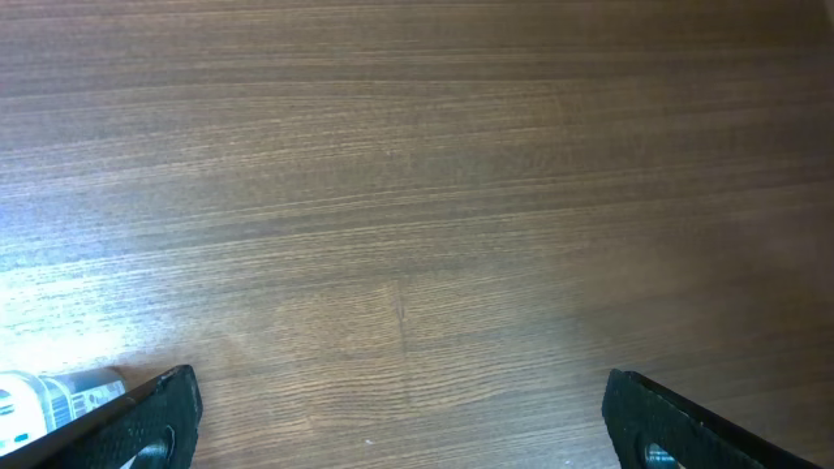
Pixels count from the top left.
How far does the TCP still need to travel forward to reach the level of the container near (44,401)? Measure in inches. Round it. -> approx. 4 inches
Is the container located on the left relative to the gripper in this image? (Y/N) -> Y
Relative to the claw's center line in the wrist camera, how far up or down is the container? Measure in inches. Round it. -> 4 inches down
